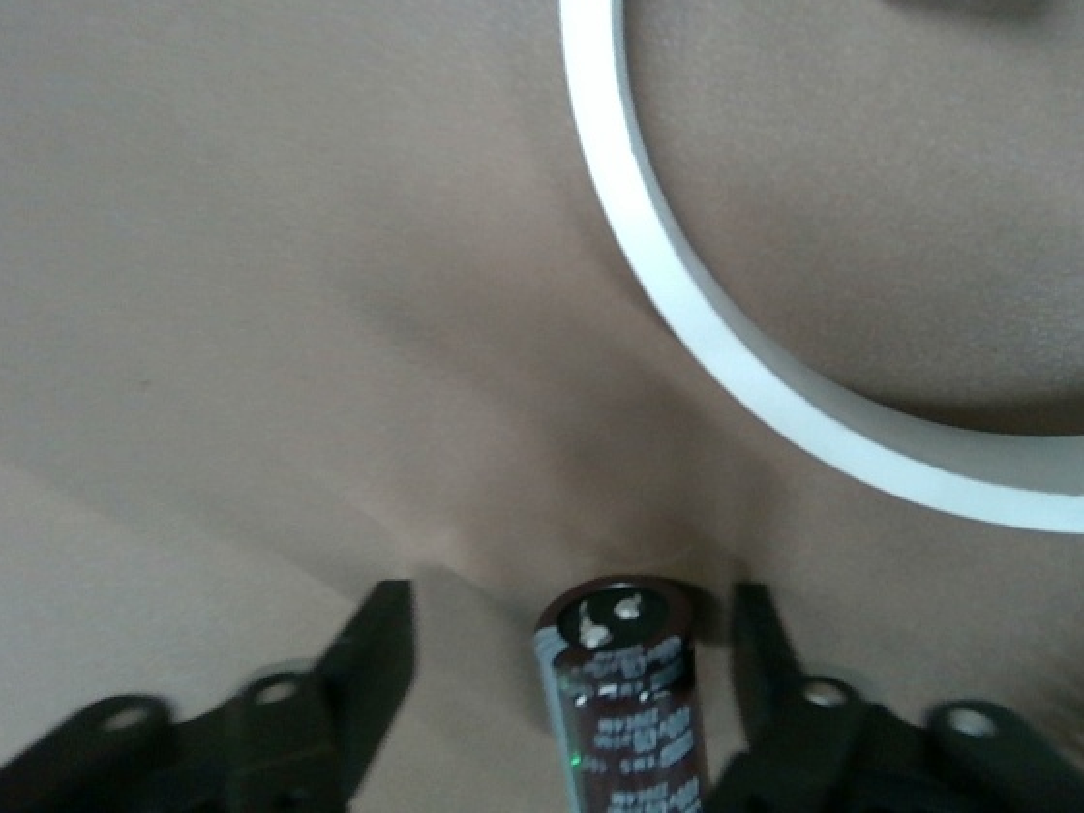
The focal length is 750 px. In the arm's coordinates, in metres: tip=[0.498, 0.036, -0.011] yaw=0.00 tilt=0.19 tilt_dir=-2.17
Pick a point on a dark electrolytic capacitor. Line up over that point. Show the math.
Dark electrolytic capacitor: pixel (624, 697)
Where the gripper would land: (570, 640)
Gap right in the picture ≈ 0.015 m
Gap up in the picture ≈ 0.008 m, after correcting for the viewing angle (in raw pixels, the point is below the landing spot)
Picture right, in the arm's axes = (cos(yaw), sin(yaw)) = (cos(0.00), sin(0.00)) = (1.000, 0.000)
Picture up, in the arm's axes = (-sin(yaw), cos(yaw)) = (0.000, 1.000)
Move = gap right × picture right + gap up × picture up = 0.015 × (1.000, 0.000) + 0.008 × (0.000, 1.000) = (0.015, 0.008) m
Target = tip + move = (0.498, 0.036) + (0.015, 0.008) = (0.513, 0.044) m
Length of the move = √(0.015² + 0.008²) = 0.017 m
Lined up to begin with (within 0.02 m)? 0.017 < 0.02, so yes
